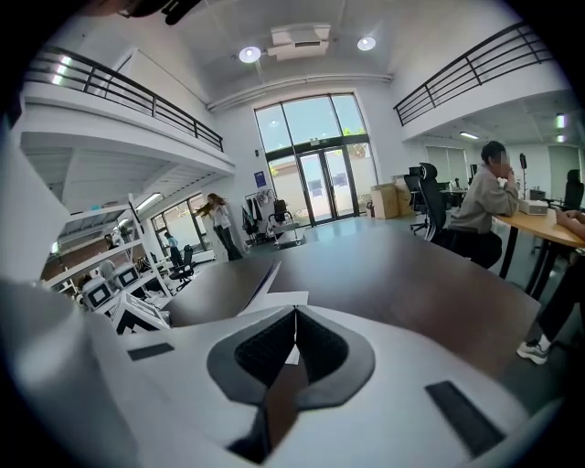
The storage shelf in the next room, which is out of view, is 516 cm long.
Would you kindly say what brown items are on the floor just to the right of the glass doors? Cardboard boxes are on the floor just to the right of the glass doors.
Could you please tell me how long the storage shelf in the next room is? 516 cm
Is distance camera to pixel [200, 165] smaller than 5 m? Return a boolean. True
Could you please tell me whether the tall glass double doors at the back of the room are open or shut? They look shut
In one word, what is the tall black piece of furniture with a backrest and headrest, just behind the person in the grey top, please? Chair
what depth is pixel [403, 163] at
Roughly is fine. 3.7 m
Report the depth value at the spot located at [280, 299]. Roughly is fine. 0.4 m
